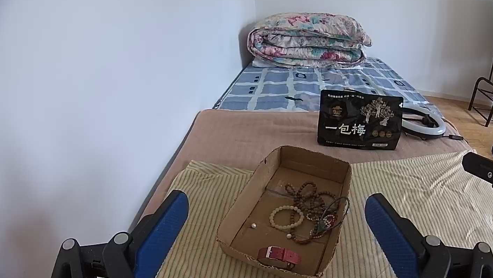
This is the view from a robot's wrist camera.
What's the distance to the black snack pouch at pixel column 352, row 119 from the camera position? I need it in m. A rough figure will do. About 0.55 metres.
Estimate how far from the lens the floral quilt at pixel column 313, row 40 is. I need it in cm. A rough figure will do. About 117 centimetres.
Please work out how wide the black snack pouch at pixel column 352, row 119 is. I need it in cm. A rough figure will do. Somewhere near 15 centimetres.
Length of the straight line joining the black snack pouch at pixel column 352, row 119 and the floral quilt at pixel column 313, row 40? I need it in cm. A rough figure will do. It's about 80 centimetres.
